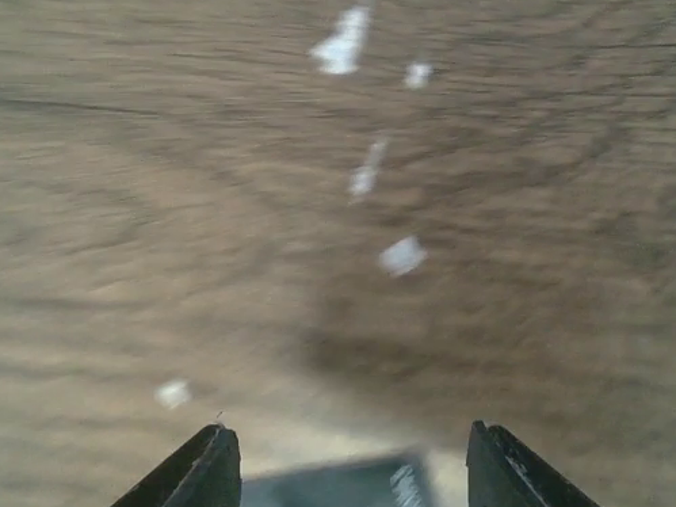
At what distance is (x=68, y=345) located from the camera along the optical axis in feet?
0.425

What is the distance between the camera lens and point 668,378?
0.094 metres

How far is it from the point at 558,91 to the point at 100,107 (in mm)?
100

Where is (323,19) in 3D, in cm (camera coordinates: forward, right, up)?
(10.9, -0.3, 4.8)

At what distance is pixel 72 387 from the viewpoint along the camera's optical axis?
130 millimetres

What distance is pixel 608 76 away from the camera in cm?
9.5

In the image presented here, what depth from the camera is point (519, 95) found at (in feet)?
0.326

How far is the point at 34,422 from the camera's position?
134 millimetres

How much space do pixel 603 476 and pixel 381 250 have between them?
6.1 centimetres

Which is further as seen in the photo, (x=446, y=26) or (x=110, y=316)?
(x=110, y=316)

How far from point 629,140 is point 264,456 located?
0.321ft

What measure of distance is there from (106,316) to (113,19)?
6.9 centimetres

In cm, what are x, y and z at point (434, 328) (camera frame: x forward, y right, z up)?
(10.5, 1.9, -1.5)

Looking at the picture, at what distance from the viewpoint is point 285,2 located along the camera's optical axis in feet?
0.363

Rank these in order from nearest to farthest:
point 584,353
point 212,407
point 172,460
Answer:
1. point 172,460
2. point 584,353
3. point 212,407

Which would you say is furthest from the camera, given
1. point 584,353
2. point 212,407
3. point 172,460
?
point 212,407

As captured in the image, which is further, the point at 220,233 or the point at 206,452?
the point at 220,233

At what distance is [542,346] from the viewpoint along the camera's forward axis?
10.0 cm

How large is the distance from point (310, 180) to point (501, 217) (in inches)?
1.54

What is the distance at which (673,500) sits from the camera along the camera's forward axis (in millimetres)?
95

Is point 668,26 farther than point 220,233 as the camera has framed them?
No

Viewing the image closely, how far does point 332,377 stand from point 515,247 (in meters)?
0.046

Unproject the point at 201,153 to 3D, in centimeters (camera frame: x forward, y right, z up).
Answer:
(11.7, -3.0, 2.2)
